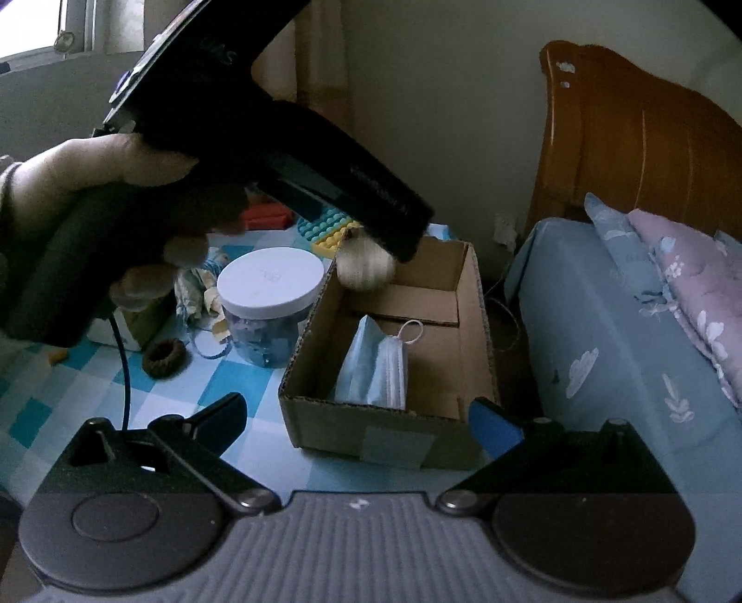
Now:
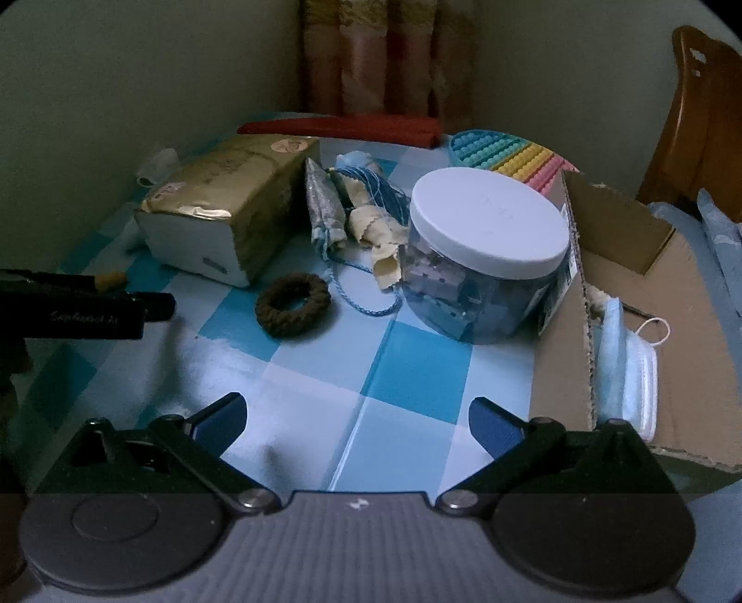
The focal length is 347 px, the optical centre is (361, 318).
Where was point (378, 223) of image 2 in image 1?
[218, 298]
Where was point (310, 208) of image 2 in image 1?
[175, 294]
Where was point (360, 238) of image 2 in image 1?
[209, 310]
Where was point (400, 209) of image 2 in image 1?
hidden
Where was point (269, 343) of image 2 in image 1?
[150, 382]
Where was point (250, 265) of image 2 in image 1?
[140, 337]
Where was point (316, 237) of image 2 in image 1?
[178, 313]
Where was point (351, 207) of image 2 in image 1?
[204, 289]
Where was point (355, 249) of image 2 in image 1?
[208, 318]
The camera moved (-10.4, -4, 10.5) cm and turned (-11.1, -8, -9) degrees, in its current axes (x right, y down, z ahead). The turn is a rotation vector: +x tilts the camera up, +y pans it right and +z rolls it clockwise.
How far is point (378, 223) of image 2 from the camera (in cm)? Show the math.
Match in image 1: (218, 298)
Lens distortion: too large to triangulate
Depth ≈ 24.5 cm
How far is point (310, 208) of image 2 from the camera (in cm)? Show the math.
Match in image 1: (175, 294)
Lens distortion: too large to triangulate
Depth ≈ 23.6 cm
